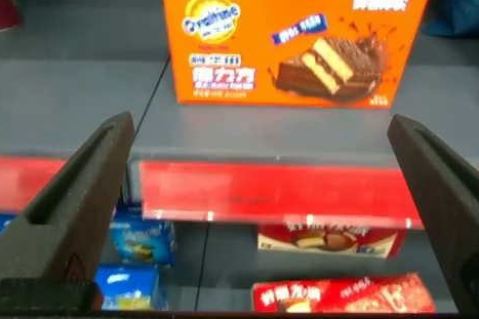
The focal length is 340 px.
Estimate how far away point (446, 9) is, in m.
0.366
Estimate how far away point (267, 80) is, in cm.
26.4
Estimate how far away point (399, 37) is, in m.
0.236
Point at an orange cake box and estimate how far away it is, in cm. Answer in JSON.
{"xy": [292, 32], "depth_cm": 23.9}
